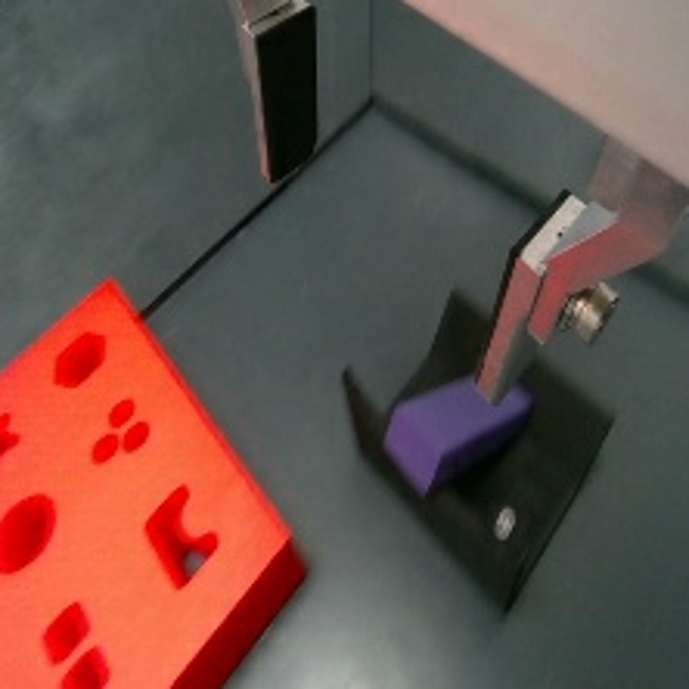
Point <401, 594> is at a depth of 291 millimetres.
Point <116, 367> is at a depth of 339 millimetres.
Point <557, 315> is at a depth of 145 millimetres.
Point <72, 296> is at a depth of 398 millimetres.
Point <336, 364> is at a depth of 373 millimetres.
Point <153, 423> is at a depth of 312 millimetres.
